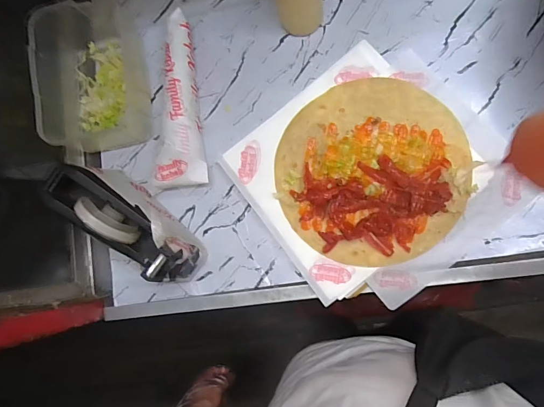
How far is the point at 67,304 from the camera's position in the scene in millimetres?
491

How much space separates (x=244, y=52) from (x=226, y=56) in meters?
0.028

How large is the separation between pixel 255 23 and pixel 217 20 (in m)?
0.059

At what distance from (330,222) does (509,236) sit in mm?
221

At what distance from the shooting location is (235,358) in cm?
145.9

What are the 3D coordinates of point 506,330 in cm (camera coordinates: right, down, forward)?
(87.6, 47.3, 134.4)

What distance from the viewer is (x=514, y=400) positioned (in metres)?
0.347

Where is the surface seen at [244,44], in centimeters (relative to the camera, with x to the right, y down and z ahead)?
(-3.9, -23.3, 54.4)

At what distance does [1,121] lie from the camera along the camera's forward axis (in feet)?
1.968

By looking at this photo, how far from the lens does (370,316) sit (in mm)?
1431

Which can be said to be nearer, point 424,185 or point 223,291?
point 424,185

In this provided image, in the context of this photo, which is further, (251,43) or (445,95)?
(251,43)

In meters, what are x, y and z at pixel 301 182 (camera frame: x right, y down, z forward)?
(0.041, -0.028, 0.497)

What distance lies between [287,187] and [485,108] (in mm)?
270

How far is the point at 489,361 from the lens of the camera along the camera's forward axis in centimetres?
37.3

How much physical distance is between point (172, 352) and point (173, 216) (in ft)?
5.727

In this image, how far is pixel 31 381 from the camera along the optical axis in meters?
1.756

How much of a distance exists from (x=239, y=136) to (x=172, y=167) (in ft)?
0.342

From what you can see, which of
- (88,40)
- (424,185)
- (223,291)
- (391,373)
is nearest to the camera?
(391,373)

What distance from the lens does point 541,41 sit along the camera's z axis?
463 mm

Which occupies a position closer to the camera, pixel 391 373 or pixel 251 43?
pixel 391 373

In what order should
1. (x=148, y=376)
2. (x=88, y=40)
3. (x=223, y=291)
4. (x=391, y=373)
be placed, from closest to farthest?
1. (x=391, y=373)
2. (x=223, y=291)
3. (x=88, y=40)
4. (x=148, y=376)

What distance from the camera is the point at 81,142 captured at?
57.5 cm
